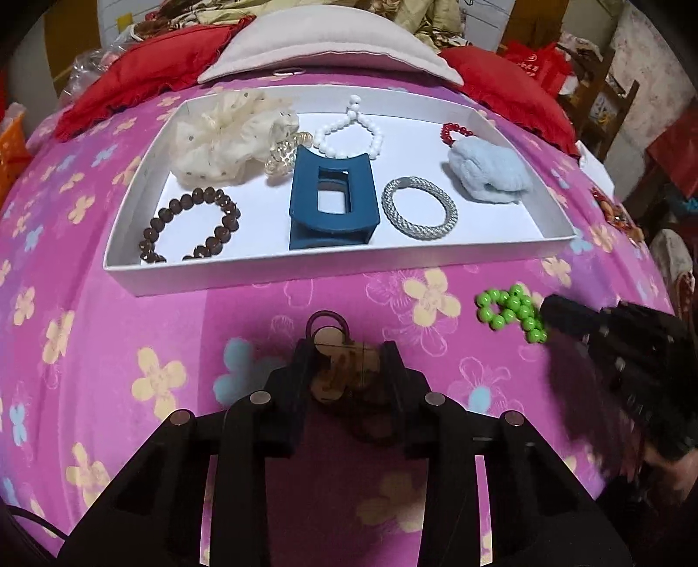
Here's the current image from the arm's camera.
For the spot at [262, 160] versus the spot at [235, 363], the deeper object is the spot at [262, 160].
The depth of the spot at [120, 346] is 11.1 centimeters.
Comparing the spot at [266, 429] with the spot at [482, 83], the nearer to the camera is the spot at [266, 429].
